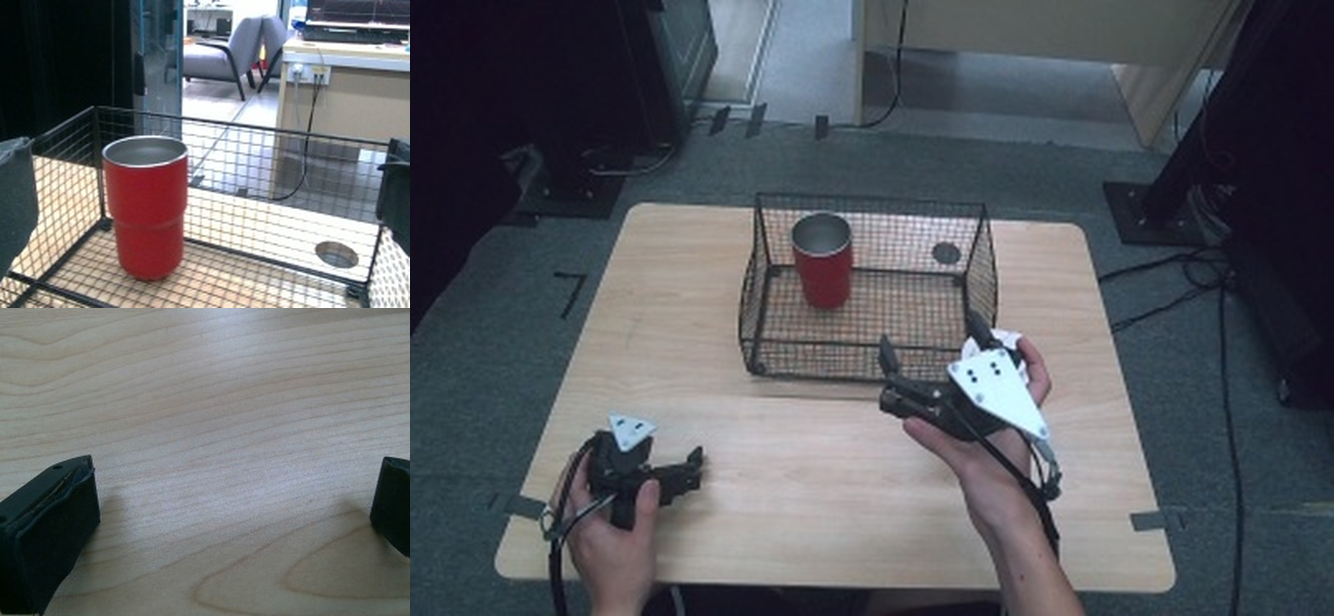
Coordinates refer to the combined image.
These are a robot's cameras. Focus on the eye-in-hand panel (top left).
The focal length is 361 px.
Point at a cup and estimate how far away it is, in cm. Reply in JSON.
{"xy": [146, 205], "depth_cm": 33.0}
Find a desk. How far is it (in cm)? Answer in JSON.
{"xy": [405, 84], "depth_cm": 141.7}
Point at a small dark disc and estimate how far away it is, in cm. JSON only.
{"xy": [336, 254], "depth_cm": 43.9}
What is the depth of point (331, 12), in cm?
177.3
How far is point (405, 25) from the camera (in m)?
1.68
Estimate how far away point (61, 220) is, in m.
0.50
